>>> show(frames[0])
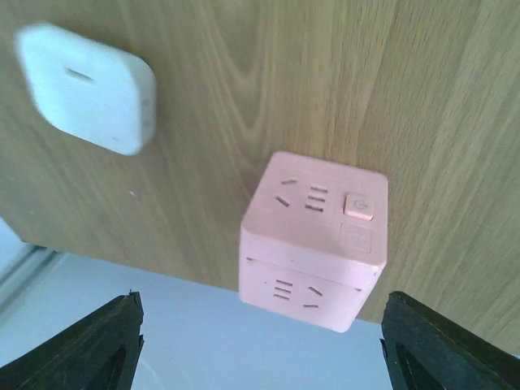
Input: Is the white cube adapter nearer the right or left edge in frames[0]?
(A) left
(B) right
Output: (A) left
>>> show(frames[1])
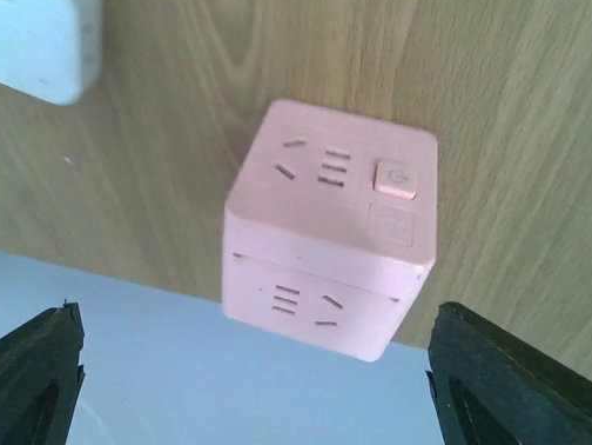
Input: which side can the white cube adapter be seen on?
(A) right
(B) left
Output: (B) left
